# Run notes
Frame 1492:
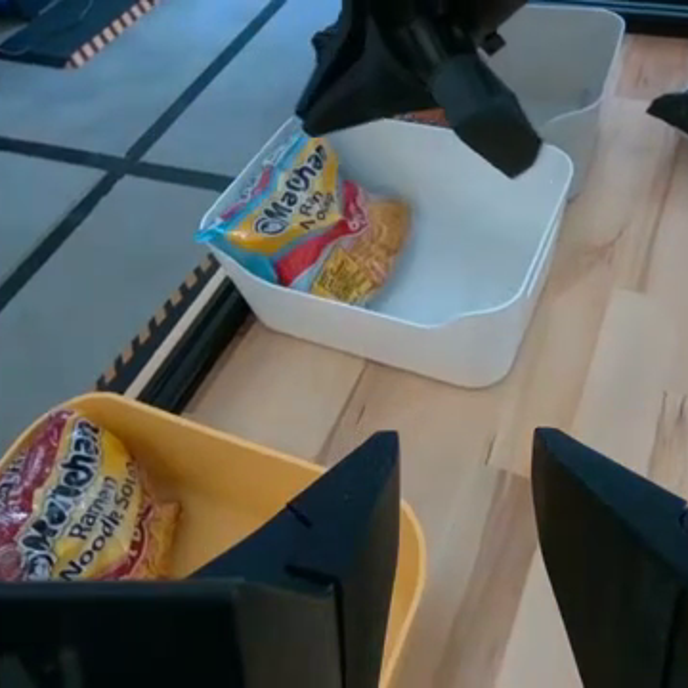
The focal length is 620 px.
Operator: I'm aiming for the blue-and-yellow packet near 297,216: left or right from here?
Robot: left
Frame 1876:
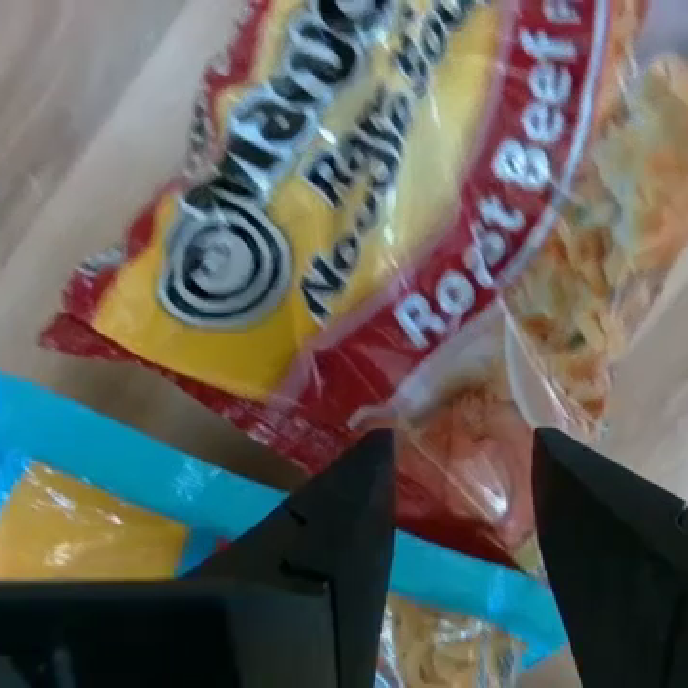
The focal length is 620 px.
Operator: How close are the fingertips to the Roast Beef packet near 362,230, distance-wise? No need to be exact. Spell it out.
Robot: four centimetres
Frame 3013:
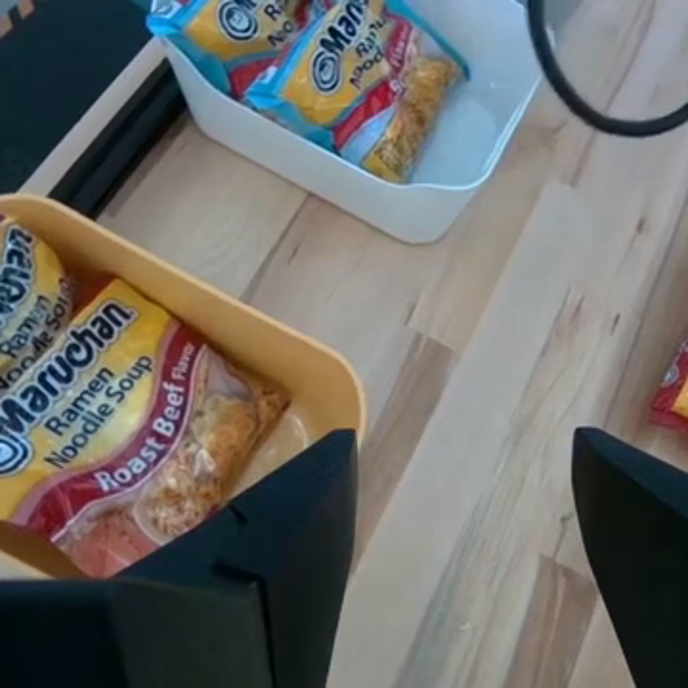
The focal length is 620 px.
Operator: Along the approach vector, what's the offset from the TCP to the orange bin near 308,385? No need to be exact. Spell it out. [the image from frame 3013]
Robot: nineteen centimetres
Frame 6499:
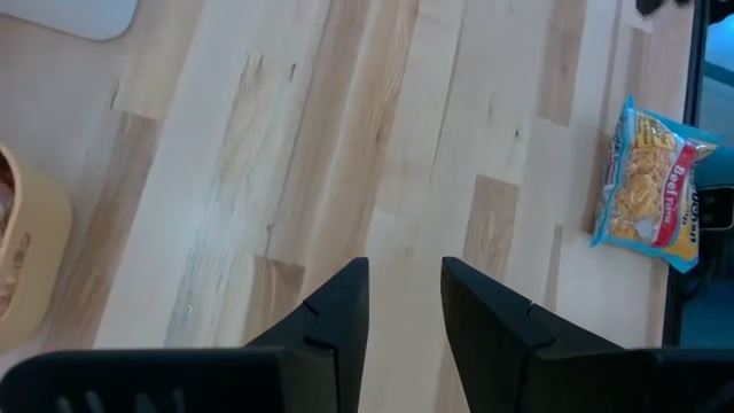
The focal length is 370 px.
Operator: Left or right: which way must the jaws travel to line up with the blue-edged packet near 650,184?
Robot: right
